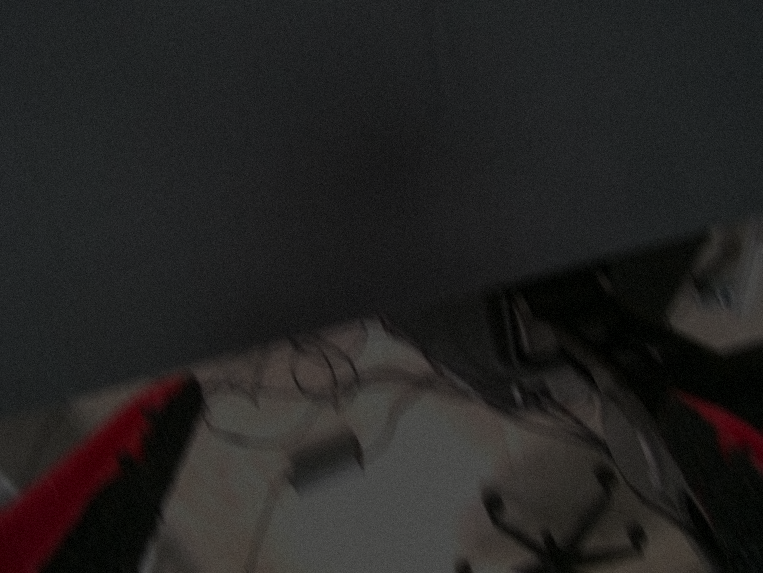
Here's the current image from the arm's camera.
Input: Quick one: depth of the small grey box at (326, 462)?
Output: About 1.3 m
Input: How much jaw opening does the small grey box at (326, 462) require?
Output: About 0.1 m
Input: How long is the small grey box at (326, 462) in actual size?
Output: About 0.2 m
